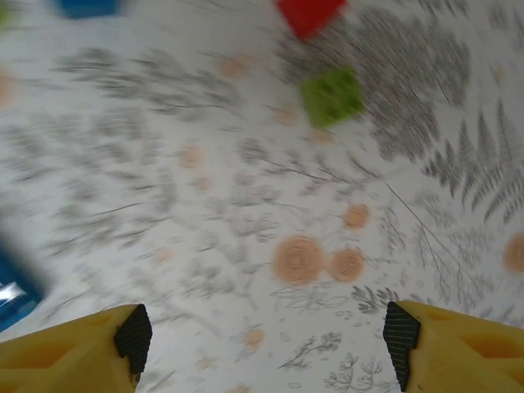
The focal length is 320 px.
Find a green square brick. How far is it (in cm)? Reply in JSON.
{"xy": [332, 94], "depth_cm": 20.3}
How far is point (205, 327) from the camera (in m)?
0.227
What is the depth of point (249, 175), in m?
0.217
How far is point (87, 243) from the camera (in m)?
0.199
